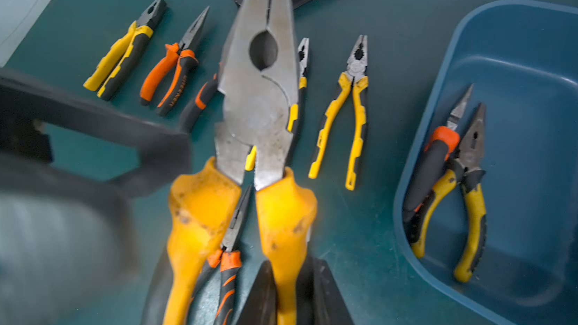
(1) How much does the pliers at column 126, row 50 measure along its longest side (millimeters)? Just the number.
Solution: 176
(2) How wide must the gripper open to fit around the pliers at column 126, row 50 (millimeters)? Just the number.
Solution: 46
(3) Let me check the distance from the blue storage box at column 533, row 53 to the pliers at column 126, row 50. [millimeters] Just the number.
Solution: 547
